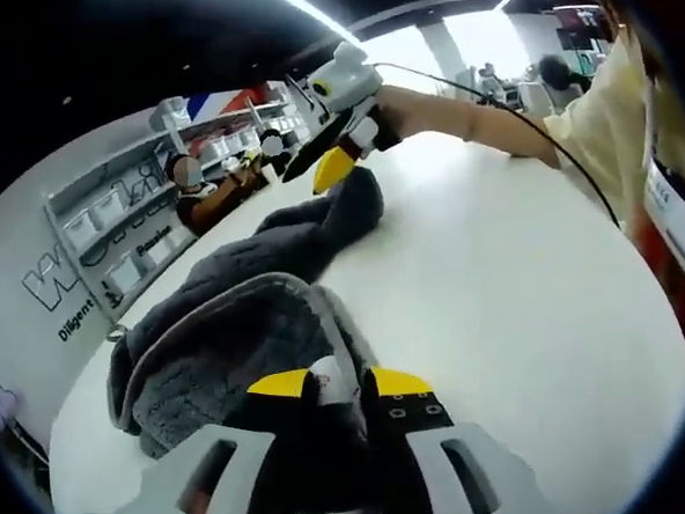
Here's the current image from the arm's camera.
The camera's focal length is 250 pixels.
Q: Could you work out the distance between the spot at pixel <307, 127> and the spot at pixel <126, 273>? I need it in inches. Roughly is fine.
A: About 175 inches
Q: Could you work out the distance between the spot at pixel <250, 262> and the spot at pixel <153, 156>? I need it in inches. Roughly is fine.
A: About 128 inches
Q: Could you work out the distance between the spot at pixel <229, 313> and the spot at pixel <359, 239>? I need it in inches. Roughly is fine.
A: About 6 inches
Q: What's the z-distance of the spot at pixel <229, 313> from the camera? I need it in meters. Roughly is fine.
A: About 0.15 meters
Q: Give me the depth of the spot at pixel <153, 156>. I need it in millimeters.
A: About 2172 millimeters
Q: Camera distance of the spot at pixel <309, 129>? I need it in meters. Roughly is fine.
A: About 5.01 meters
